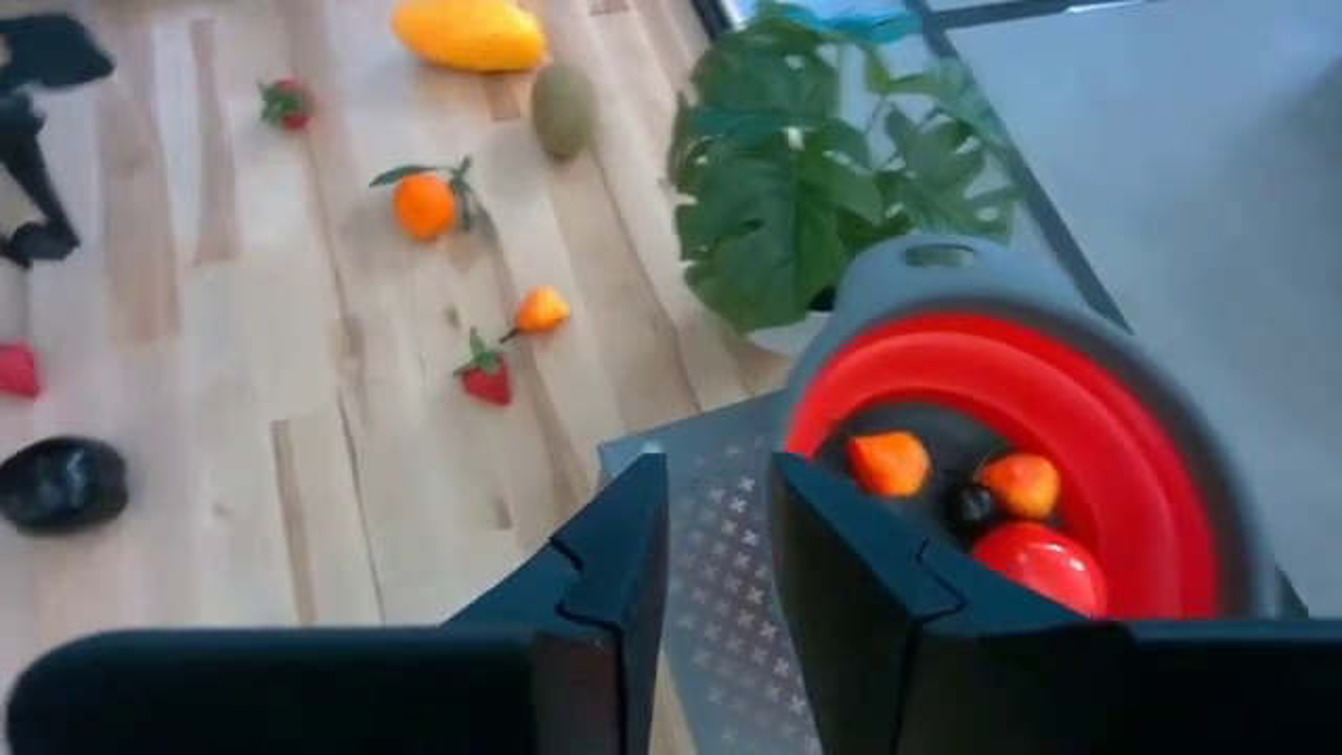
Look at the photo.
Jaw opening for the small orange fruit at (892, 464)? (in cm)
Answer:
3.5
